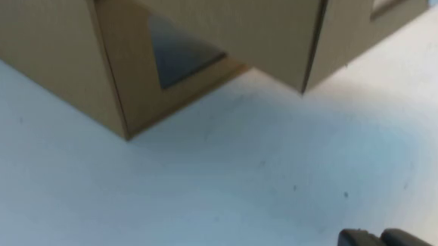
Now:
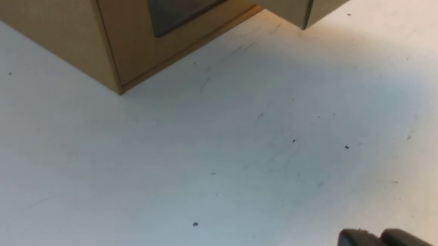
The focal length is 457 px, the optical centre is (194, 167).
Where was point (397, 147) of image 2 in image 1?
[394, 196]
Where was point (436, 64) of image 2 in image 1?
[430, 115]
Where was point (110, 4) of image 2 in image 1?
[120, 60]
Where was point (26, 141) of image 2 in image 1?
[36, 187]
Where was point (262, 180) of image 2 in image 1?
[263, 227]
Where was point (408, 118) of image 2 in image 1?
[404, 167]
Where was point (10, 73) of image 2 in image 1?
[22, 121]
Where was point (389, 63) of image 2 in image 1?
[385, 113]
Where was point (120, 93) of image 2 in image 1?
[127, 139]
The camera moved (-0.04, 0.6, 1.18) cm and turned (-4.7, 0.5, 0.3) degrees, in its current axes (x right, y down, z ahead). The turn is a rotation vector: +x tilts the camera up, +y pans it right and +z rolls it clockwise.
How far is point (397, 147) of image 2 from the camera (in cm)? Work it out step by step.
Match in image 1: (394, 196)
Lens distortion: small
Without the rotation = (394, 196) rotated by (4.7, -0.5, -0.3) degrees = (389, 157)
Shift in y = 157 - 147 = 10 px
Pixels from centre = 157 - 167 = -10 px
Depth = (focal length * move down - pixels from centre * move ahead) / shift = (457 * 0.6 - (-10) * 1.18) / 10 = (274.2 - (-11.8)) / 10 = 286 / 10 = 28.6 cm
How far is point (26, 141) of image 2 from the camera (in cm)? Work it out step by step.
Match in image 1: (36, 187)
Lens distortion: small
Without the rotation = (36, 187) rotated by (4.7, -0.5, -0.3) degrees = (32, 150)
Shift in y = 150 - 141 = 9 px, too small to triangulate
Depth ~ 33.0 cm
